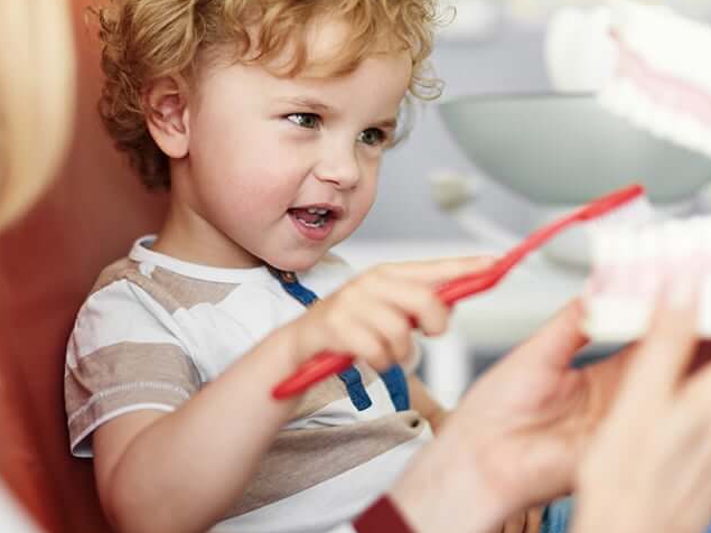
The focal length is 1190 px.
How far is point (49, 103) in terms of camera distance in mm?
512

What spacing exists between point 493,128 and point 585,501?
2.92 feet

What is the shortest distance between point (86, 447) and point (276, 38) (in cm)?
32

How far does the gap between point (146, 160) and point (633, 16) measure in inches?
19.0

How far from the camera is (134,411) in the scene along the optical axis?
2.42ft

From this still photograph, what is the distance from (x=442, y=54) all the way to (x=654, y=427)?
1758 mm

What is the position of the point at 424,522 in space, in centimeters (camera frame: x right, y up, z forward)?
(4, -13, 61)

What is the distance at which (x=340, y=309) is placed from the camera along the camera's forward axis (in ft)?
1.99

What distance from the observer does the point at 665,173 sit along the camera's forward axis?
1382 millimetres

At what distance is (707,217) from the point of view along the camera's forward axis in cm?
63

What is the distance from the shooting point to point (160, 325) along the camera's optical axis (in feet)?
2.68

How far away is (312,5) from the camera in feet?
2.90

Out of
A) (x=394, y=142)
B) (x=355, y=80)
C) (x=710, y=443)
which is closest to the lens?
(x=710, y=443)

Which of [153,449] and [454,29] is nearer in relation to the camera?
[153,449]

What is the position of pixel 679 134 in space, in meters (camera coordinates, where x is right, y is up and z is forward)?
(0.16, 0.07, 0.59)

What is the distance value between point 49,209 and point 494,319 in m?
0.96

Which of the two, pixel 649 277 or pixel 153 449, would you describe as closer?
pixel 649 277

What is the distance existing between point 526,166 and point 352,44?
1.78ft

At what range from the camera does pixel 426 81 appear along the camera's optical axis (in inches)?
43.8

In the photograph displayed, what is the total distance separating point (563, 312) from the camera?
62 cm

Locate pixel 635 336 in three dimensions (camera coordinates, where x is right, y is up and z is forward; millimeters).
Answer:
(133, -33, 570)

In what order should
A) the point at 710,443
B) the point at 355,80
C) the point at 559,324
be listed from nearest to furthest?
the point at 710,443
the point at 559,324
the point at 355,80

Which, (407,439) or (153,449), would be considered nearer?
(153,449)
